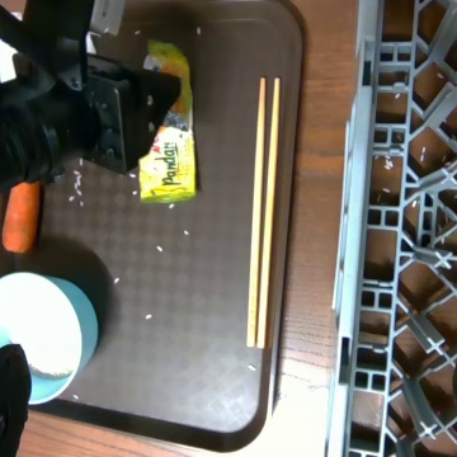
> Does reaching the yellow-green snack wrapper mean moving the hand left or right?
left
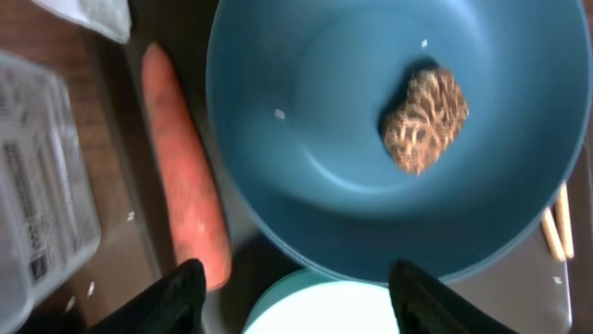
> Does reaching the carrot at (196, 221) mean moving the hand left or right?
left
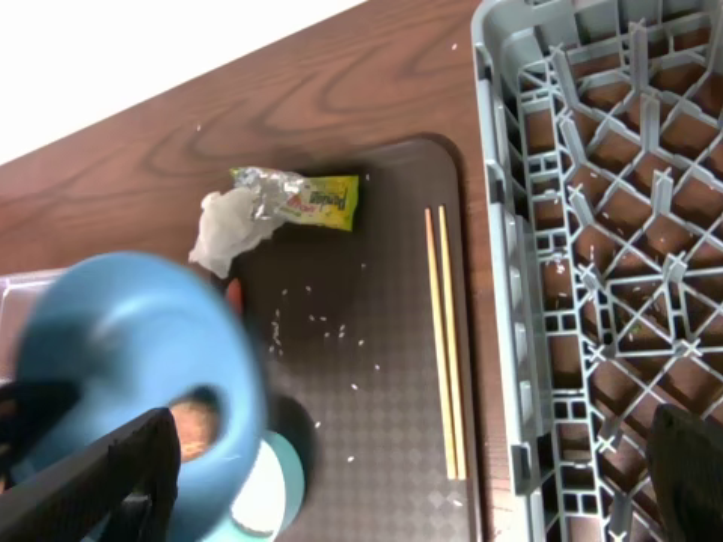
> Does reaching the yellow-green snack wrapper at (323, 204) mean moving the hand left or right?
left
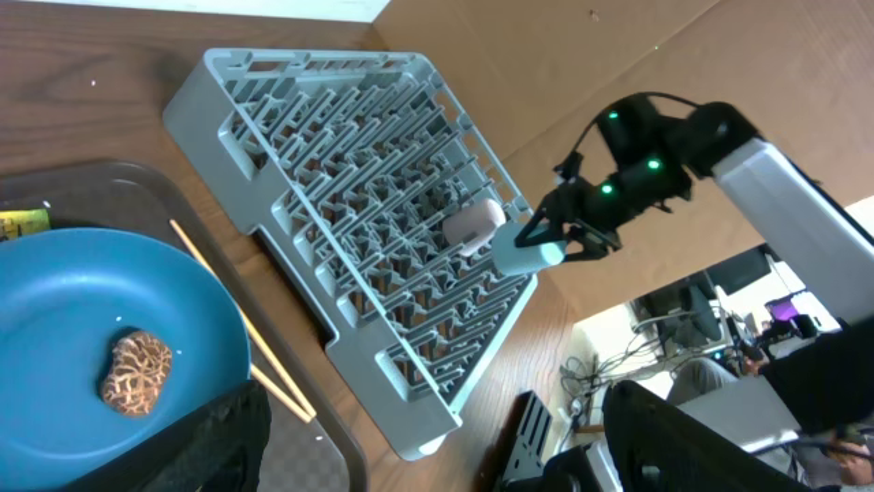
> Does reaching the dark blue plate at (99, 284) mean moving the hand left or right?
left
